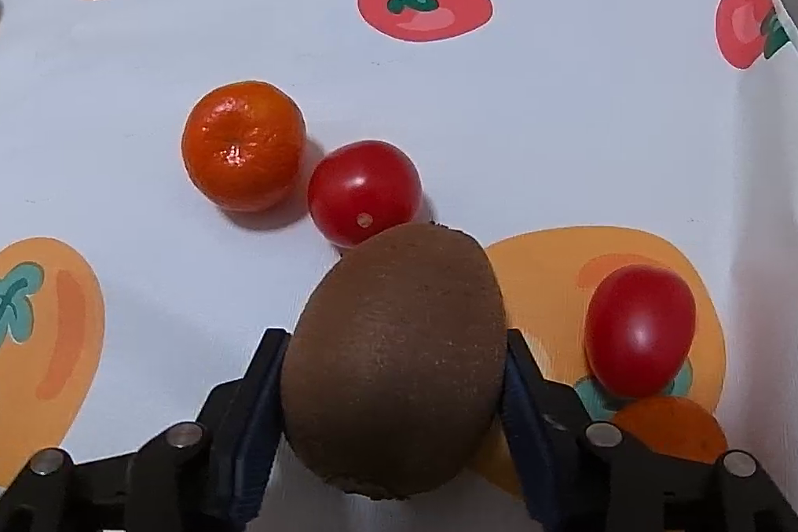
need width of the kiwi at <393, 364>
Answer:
4.6 cm
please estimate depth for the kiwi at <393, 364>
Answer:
9.0 cm
